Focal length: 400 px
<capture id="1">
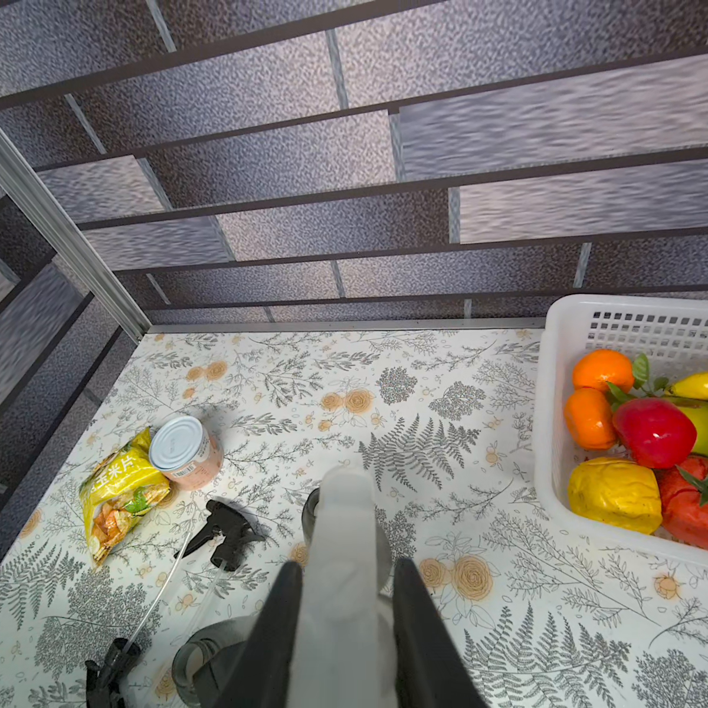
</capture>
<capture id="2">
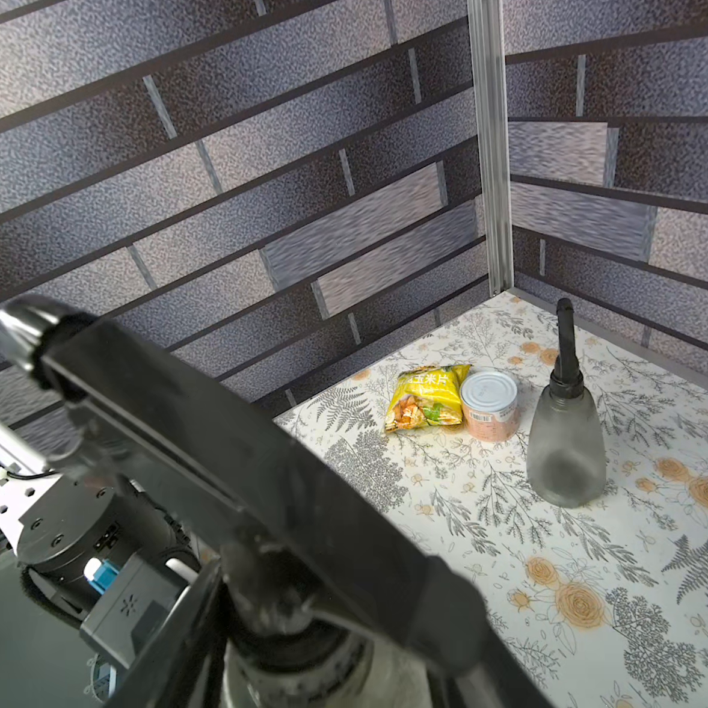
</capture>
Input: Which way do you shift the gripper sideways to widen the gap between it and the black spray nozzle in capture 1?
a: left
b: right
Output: b
